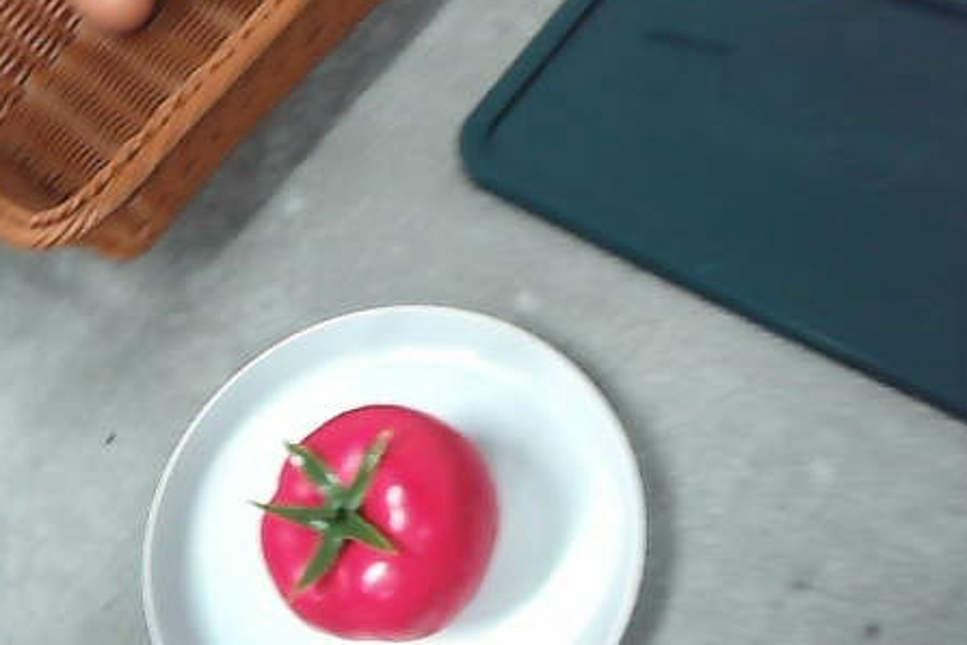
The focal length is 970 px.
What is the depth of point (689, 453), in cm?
34.6
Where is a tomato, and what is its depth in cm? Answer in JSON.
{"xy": [379, 518], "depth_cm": 30.9}
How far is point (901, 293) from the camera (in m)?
0.340
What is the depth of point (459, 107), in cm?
44.2
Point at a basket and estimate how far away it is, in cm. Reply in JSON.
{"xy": [68, 135], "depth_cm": 50.7}
